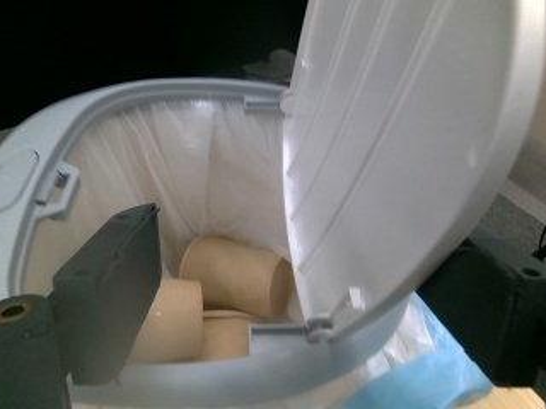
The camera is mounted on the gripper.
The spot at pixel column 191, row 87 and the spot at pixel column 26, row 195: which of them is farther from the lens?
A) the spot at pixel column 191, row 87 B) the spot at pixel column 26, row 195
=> A
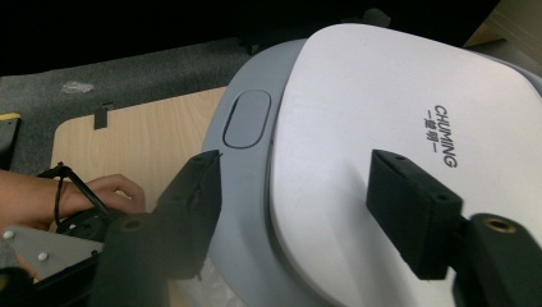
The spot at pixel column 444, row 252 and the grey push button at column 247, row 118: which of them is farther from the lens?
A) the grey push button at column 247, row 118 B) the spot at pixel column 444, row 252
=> A
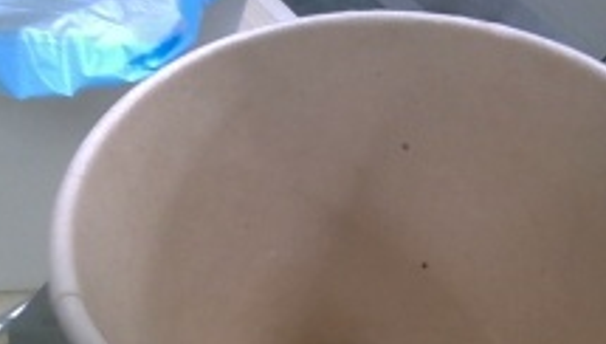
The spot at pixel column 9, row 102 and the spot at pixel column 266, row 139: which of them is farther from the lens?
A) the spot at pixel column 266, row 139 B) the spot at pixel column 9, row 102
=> B
